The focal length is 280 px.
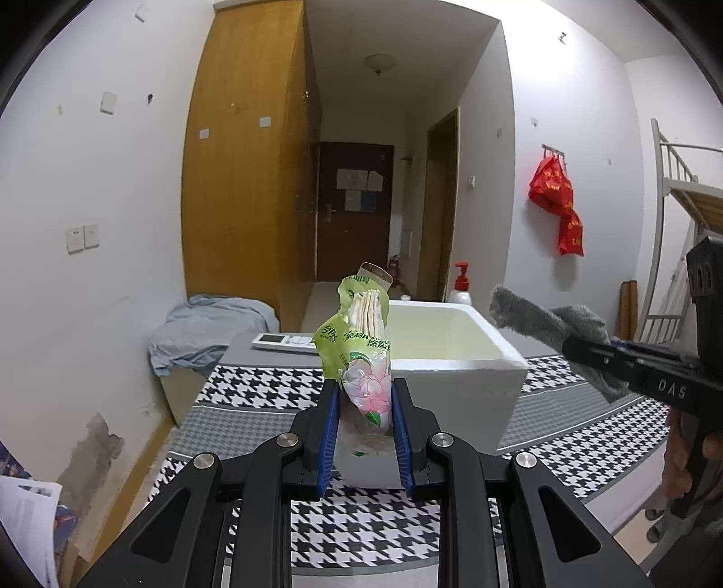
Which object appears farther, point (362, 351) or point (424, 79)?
point (424, 79)

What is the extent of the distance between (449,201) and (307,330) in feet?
5.742

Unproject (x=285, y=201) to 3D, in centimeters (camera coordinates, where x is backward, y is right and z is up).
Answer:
(-155.3, -47.5, 69.4)

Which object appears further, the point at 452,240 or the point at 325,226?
the point at 325,226

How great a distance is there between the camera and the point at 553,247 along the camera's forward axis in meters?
1.411

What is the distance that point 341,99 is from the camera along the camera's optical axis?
2.844 m

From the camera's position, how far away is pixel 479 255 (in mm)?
1754

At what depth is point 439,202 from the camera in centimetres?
270.0

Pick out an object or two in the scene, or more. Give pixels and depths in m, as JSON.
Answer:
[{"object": "white foam box", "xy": [457, 367], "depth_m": 0.211}, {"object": "green tissue pack", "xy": [361, 343], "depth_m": 0.121}, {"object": "white remote", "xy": [284, 341], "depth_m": 0.571}]

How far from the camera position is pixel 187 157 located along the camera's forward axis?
1144 millimetres

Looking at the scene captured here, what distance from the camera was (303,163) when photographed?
6.978 ft

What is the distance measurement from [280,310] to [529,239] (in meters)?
1.520

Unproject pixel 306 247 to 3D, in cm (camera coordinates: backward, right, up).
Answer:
(-275.8, -59.0, 68.9)

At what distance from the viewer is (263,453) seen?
2.87 inches

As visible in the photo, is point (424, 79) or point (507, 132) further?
point (424, 79)

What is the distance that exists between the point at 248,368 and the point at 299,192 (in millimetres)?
1931

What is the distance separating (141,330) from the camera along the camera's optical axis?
0.974 metres

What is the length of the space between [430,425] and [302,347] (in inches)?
19.20
